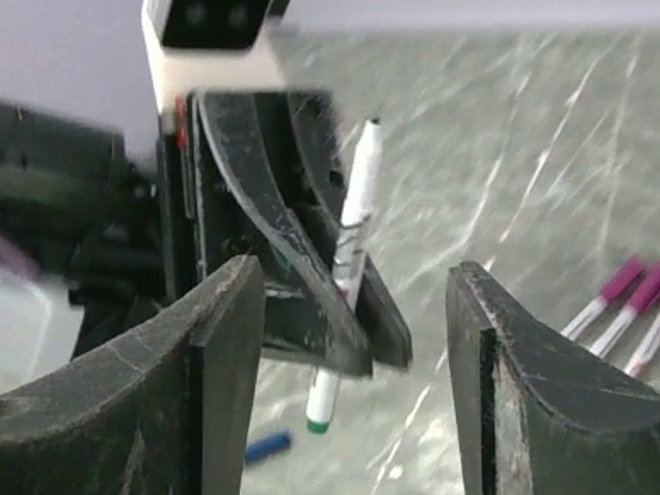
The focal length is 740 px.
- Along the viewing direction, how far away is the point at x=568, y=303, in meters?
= 0.515
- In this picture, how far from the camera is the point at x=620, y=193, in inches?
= 21.7
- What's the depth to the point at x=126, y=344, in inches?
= 4.1
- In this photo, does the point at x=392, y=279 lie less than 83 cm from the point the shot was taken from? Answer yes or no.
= yes
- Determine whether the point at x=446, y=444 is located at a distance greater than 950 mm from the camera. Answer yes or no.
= no
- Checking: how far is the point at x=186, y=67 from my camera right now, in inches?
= 11.8
